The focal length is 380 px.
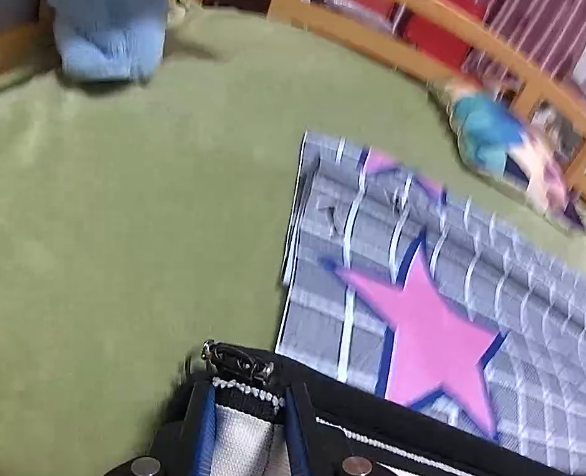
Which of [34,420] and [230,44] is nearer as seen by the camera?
[34,420]

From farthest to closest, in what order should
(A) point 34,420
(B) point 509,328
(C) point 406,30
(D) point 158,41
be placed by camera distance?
(C) point 406,30 → (D) point 158,41 → (B) point 509,328 → (A) point 34,420

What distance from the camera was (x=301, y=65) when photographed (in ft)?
2.131

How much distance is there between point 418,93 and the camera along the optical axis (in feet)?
2.617

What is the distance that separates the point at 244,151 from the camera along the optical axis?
1.134 ft

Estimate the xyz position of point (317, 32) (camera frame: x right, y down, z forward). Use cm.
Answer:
(7.1, -50.1, 83.8)

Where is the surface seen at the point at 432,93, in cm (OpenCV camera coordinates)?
(33.4, -35.1, 83.1)

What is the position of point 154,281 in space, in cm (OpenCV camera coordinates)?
(-7.7, 2.3, 20.4)

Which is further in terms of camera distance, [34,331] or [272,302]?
[272,302]

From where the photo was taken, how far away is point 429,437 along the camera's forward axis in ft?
0.515

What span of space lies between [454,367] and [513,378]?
7.5 cm

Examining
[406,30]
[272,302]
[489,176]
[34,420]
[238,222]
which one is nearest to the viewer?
[34,420]

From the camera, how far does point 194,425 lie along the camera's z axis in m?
0.083

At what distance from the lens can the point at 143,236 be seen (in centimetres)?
22.5

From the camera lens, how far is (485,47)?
2.573 ft

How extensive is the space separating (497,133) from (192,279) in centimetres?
65.0

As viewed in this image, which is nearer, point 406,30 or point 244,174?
point 244,174

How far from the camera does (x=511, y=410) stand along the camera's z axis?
23.8cm

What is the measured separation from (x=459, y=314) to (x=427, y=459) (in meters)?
0.164

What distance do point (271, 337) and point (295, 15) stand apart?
851 millimetres

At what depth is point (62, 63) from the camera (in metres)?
0.322

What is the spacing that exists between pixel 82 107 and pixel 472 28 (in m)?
0.870

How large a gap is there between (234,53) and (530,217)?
58.1 cm
